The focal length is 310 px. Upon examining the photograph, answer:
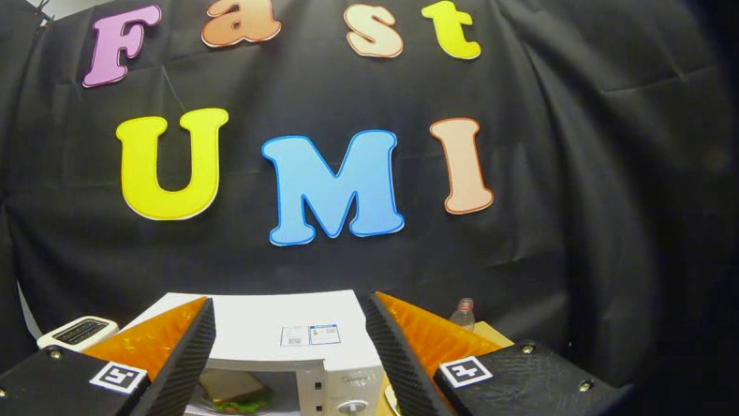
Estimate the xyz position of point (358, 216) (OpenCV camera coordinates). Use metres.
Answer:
(-0.028, 0.026, 0.776)

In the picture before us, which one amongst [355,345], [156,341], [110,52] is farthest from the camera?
[110,52]

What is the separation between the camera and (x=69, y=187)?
0.488 meters

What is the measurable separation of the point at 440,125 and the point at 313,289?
623 millimetres

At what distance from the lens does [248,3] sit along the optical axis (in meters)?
0.627

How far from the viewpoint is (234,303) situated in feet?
1.739

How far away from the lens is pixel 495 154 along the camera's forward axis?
87.2 centimetres

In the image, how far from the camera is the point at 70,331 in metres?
0.352

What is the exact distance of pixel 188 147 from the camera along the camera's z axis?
0.614 metres

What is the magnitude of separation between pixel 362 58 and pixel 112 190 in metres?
0.802

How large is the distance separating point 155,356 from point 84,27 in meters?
1.115

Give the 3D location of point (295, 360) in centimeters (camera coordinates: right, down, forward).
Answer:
(-8.4, 24.3, 35.9)

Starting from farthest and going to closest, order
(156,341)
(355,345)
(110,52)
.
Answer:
(110,52) → (355,345) → (156,341)

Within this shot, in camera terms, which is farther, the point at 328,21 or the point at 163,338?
the point at 328,21

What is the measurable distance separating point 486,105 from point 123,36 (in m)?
1.160

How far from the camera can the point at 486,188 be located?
868 millimetres

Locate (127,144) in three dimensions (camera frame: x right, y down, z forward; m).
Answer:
(-0.594, -0.170, 0.552)

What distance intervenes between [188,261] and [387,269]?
51.6 cm

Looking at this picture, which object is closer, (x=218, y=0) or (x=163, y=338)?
(x=163, y=338)

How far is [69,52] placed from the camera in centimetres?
43.2

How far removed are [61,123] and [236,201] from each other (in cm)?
60.2

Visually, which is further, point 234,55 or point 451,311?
point 451,311

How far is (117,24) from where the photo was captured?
19.37 inches
